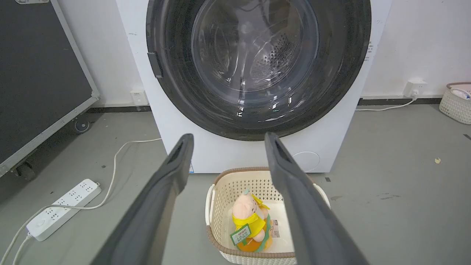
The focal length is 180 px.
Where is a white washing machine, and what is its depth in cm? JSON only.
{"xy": [254, 65], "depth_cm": 49.1}
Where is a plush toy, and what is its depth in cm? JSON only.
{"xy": [251, 214], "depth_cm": 45.2}
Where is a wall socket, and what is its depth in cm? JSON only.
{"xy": [416, 85], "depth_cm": 96.6}
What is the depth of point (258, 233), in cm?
45.6
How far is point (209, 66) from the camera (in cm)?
49.1
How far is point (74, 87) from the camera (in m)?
0.94
